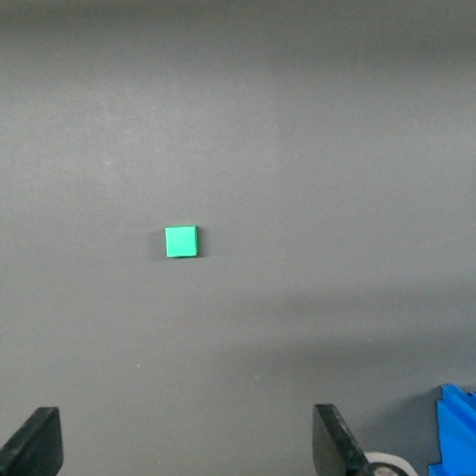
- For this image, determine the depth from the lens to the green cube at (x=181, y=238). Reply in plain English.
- Estimated at 53.7 cm.
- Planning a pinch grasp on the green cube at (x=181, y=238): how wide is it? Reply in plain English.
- About 3.9 cm.
